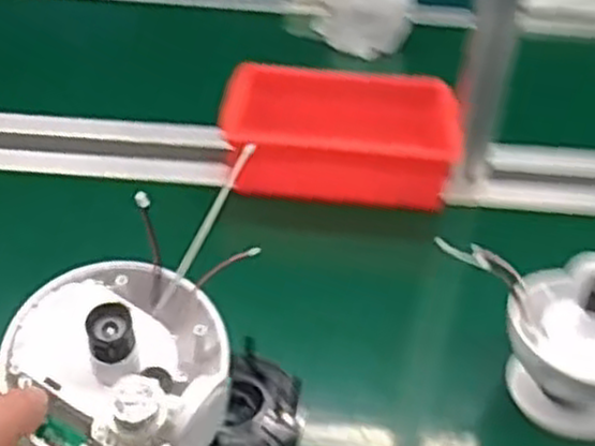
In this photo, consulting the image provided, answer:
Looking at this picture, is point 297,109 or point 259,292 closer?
point 297,109

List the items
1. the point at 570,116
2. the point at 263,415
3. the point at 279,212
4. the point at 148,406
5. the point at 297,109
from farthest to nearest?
the point at 570,116
the point at 279,212
the point at 297,109
the point at 263,415
the point at 148,406

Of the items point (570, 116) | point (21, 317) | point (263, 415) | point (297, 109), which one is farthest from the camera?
point (570, 116)

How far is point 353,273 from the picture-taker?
103.3 centimetres

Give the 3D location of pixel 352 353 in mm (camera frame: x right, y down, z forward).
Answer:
(72, 171, 1069)

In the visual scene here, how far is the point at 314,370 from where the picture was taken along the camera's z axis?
108.2 cm

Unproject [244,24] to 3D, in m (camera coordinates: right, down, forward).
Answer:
(-0.087, -0.331, 1.363)

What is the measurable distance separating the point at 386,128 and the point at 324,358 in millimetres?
352

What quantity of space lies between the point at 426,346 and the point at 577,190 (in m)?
0.272

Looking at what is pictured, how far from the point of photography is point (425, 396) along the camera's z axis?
3.471 feet

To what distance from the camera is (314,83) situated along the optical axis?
2.967 feet

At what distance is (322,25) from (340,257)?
35.9cm

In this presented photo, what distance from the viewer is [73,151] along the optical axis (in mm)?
1024

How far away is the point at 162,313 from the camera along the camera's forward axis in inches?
18.61

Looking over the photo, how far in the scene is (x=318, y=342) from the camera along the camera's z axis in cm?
107.1

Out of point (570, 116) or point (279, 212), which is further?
point (570, 116)

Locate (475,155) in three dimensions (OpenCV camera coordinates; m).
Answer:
(0.187, -0.070, 0.854)

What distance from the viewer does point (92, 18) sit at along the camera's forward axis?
4.560 ft

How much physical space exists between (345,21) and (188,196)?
34.1 centimetres

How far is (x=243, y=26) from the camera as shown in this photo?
136.2cm

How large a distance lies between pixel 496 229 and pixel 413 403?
269 mm

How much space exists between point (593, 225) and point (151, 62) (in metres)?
0.828

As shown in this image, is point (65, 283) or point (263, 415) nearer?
point (65, 283)
